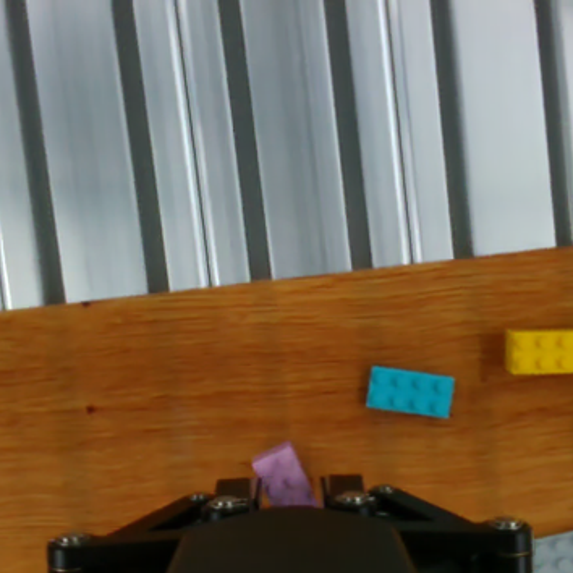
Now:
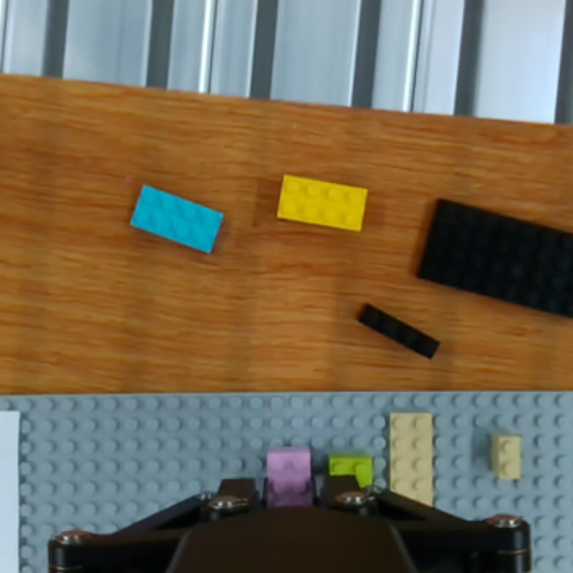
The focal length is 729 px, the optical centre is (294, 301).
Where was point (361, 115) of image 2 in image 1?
[569, 253]
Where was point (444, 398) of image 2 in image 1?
out of view
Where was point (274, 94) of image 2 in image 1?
[477, 248]
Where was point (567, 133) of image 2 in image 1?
out of view
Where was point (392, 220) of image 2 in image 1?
out of view
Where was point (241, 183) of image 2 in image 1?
[463, 343]
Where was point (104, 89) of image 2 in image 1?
[313, 280]
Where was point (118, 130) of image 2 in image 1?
[335, 316]
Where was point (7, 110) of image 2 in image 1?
[225, 320]
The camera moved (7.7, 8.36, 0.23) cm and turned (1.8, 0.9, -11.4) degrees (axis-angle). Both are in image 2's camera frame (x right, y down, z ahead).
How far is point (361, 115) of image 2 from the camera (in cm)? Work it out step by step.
Match in image 1: (569, 253)
Lens distortion: small
Without the rotation = (569, 253) rotated by (-1.8, -0.9, 11.4) degrees = (558, 330)
Parallax in y = 330 - 115 = 215 px
Pixels from centre = 330 - 301 = 29 px
Depth = (focal length * move down - pixels from centre * move ahead) / parallax = (729 * 8.36 - 29 * 0.23) / 215 = (6094.44 - 6.67) / 215 = 6087.77 / 215 = 28.3 cm
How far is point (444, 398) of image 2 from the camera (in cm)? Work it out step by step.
Match in image 1: out of view, so can't triangulate
Depth by eye ≈ 28.4 cm
